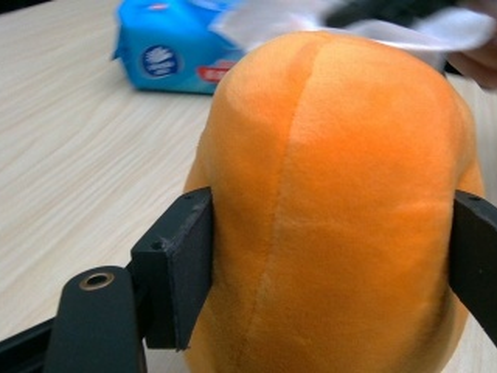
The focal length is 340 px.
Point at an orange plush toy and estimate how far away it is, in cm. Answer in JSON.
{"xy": [336, 159], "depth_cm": 7.1}
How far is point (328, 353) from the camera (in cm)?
7.2
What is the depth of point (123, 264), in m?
0.18
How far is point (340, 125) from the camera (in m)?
0.07
